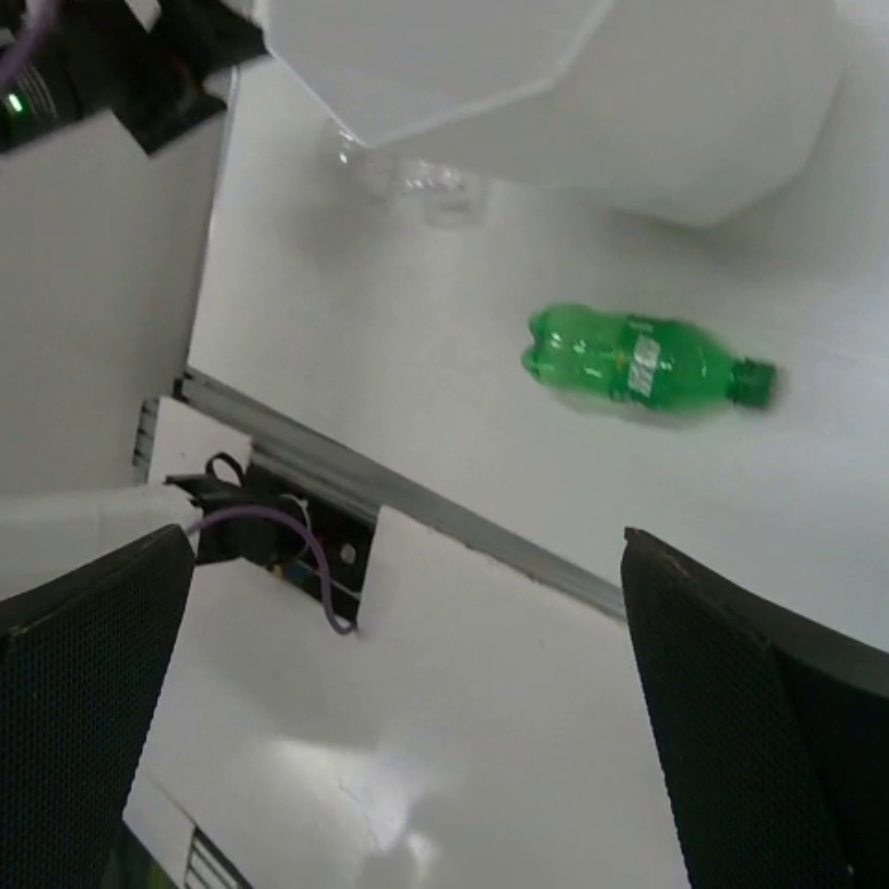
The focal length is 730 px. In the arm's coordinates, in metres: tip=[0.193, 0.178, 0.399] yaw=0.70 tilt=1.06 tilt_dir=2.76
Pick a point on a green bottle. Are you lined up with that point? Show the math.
Green bottle: pixel (663, 365)
Spot straight below the gripper: (826, 483)
Offset right in the image ≈ -0.081 m
Offset up in the image ≈ 0.073 m
Image right, in the arm's axes = (cos(yaw), sin(yaw)) = (cos(0.70), sin(0.70)) = (0.765, 0.644)
Image up, in the arm's axes = (-sin(yaw), cos(yaw)) = (-0.644, 0.765)
Move = offset right × image right + offset up × image up = -0.081 × (0.765, 0.644) + 0.073 × (-0.644, 0.765) = (-0.109, 0.004) m
New position = tip + move = (0.193, 0.178) + (-0.109, 0.004) = (0.084, 0.182) m
Distance to move = √((-0.109)² + 0.004²) = 0.109 m
Lined up (within 0.02 m)? 0.109 ≥ 0.02, so no
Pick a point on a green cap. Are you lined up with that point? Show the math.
Green cap: pixel (754, 378)
Spot straight below the gripper: (826, 483)
Offset right in the image ≈ -0.035 m
Offset up in the image ≈ 0.065 m
Image right, in the arm's axes = (cos(yaw), sin(yaw)) = (cos(0.70), sin(0.70)) = (0.765, 0.644)
Image up, in the arm's axes = (-sin(yaw), cos(yaw)) = (-0.644, 0.765)
Move = offset right × image right + offset up × image up = -0.035 × (0.765, 0.644) + 0.065 × (-0.644, 0.765) = (-0.069, 0.027) m
New position = tip + move = (0.193, 0.178) + (-0.069, 0.027) = (0.124, 0.205) m
Distance to move = √((-0.069)² + 0.027²) = 0.074 m
Lined up (within 0.02 m)? 0.074 ≥ 0.02, so no
